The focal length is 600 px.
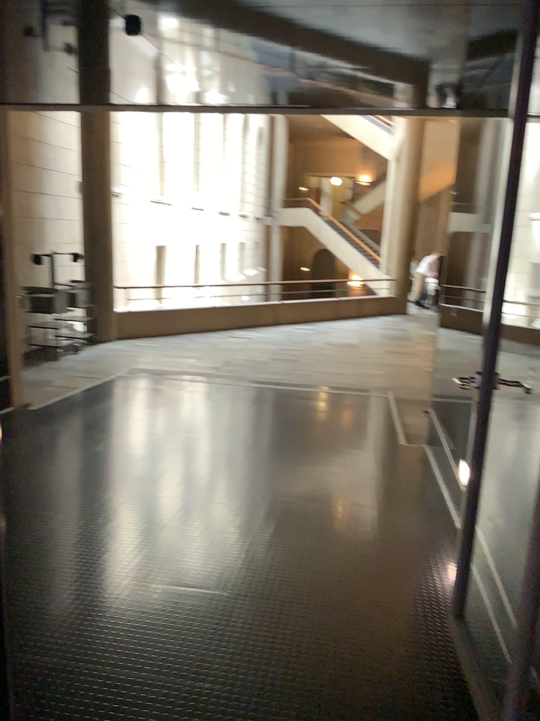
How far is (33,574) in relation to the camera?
2824mm

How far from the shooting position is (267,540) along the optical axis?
3289 millimetres

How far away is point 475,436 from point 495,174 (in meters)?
1.87

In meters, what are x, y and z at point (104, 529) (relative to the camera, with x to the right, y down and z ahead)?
(-0.94, 0.96, 3.36)

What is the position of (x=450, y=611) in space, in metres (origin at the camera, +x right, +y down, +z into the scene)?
(0.76, 1.07, 2.54)

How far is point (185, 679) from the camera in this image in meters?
2.18

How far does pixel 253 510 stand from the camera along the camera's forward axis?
3.64 meters

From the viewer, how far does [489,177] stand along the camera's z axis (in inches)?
139

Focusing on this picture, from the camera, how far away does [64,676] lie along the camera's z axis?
7.06 feet

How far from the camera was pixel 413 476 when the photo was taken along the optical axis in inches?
168

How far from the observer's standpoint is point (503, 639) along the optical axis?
1.82m

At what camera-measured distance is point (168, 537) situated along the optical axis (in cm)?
327

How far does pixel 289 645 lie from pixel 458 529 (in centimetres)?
82

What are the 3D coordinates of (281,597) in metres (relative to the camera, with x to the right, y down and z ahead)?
(0.05, 1.09, 2.74)

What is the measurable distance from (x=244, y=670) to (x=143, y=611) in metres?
0.57

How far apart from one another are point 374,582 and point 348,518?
0.71 metres
